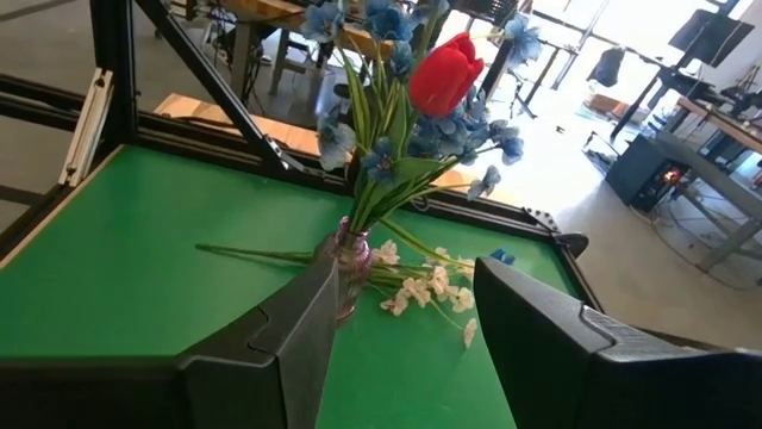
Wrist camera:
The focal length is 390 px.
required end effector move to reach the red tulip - Right: 2 cm, then up: 5 cm, then forward: 13 cm.
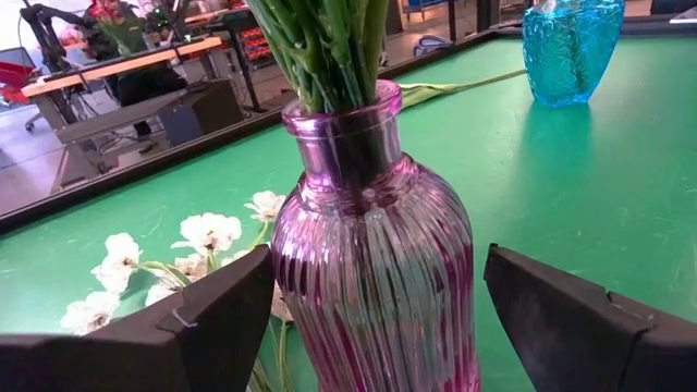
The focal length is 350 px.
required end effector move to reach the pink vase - Left: 1 cm, then up: 1 cm, then back: 2 cm.
